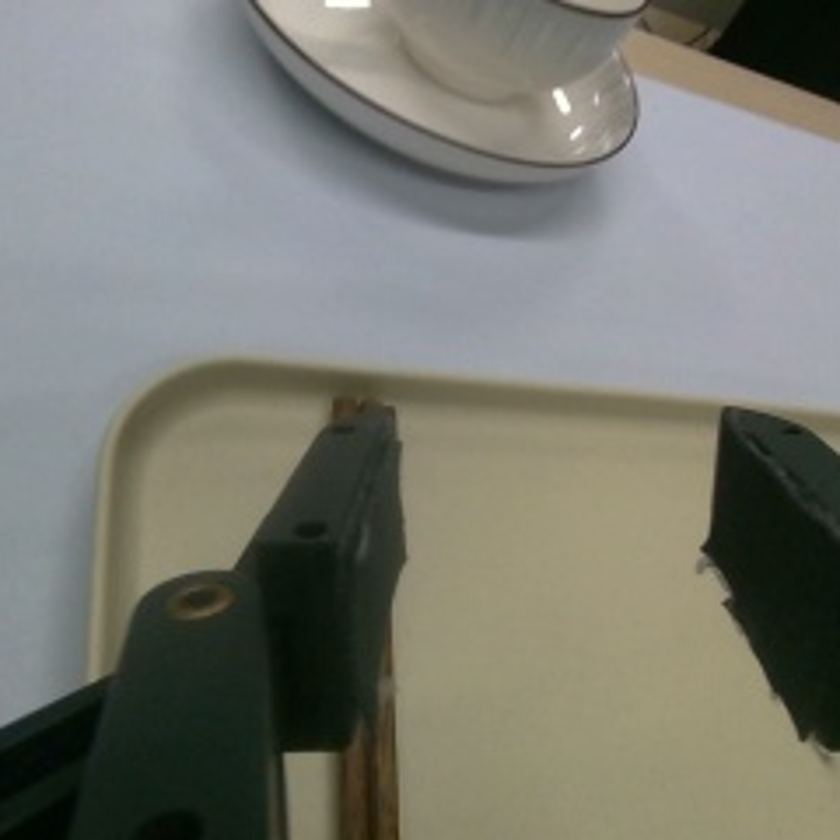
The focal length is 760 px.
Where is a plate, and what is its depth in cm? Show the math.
Location: (526, 138)
Edges: (277, 59), (633, 135)
Size in pixels = sqrt((633 - 277)**2 + (135 - 59)**2) = 364 px
Physical size ~ 14.4 cm
Distance from the camera = focal length * physical size / size in pixels = 760 * 14.4 / 364 = 30.1 cm
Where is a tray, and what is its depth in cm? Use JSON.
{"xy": [593, 726], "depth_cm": 19.7}
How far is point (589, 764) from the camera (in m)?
0.191
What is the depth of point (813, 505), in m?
0.077
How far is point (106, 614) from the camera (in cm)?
15.3
